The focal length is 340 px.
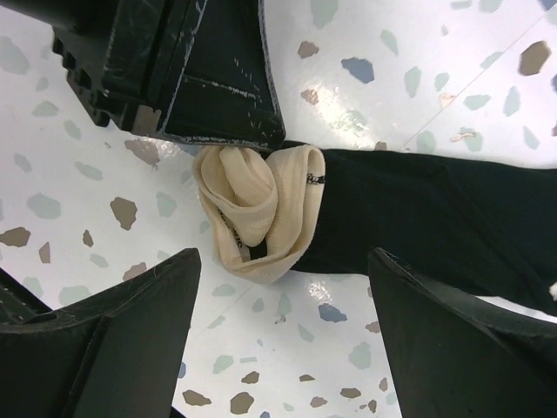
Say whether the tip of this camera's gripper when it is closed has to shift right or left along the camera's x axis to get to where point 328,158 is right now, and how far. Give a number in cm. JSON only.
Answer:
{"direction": "right", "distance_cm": 2.5}

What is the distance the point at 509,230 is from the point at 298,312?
0.451 feet

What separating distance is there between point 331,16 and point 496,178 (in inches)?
5.16

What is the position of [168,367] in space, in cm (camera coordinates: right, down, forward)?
(-3.8, 4.9, 10.9)

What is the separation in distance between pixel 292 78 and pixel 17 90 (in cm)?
15.1

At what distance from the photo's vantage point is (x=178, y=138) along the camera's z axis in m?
0.127

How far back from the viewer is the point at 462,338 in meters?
0.070

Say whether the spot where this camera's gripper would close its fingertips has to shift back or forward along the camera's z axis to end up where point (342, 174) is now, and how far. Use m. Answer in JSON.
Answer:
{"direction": "forward", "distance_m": 0.044}

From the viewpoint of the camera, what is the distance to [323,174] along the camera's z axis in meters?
0.159

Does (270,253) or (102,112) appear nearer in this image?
(102,112)

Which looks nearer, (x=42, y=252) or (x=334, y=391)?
(x=42, y=252)

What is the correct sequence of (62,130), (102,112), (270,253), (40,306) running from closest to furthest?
1. (102,112)
2. (270,253)
3. (62,130)
4. (40,306)

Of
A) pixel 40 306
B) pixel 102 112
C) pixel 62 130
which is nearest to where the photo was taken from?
pixel 102 112

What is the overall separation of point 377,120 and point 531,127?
90 millimetres

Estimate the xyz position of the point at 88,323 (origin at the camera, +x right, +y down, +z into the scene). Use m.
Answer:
(-0.040, 0.022, 0.070)

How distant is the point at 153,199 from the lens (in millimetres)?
200

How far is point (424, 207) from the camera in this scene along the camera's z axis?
199 mm

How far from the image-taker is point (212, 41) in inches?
4.88

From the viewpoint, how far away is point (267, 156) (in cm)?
17.8

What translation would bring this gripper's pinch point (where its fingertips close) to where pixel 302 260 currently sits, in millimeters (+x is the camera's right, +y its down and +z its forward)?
(12, 10, 56)

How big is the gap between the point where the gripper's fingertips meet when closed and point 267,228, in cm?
1.9

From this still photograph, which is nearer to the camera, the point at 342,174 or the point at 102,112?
the point at 102,112

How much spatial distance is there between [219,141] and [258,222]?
0.040 meters

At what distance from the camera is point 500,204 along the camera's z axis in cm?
20.1

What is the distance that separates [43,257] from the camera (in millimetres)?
206

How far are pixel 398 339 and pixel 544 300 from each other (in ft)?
0.521

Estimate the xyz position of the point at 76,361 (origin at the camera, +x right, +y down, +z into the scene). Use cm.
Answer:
(-3.9, 2.7, 6.2)
